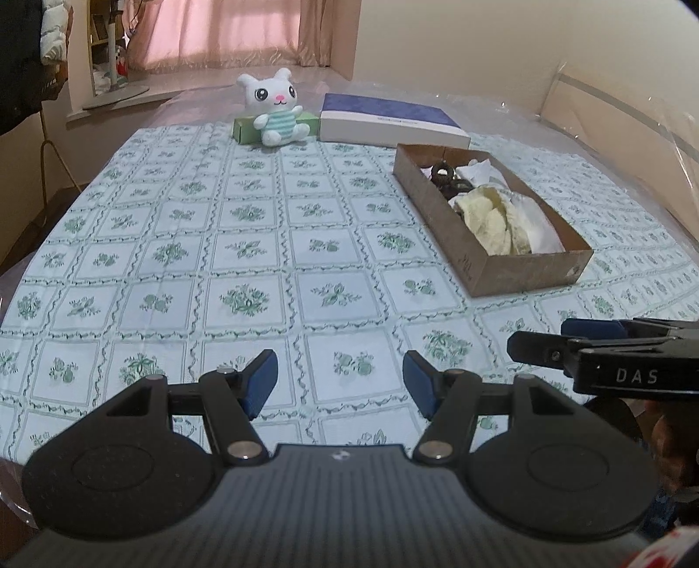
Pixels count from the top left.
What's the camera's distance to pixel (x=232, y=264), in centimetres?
37.6 cm from the camera.
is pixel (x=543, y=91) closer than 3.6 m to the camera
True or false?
True
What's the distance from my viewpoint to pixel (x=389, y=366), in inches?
That's 11.8 in.
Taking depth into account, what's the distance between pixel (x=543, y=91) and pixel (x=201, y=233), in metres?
Close to 2.080 m.
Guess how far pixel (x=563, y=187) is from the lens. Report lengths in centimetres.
About 69.7 cm from the camera.
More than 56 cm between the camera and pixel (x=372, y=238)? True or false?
False
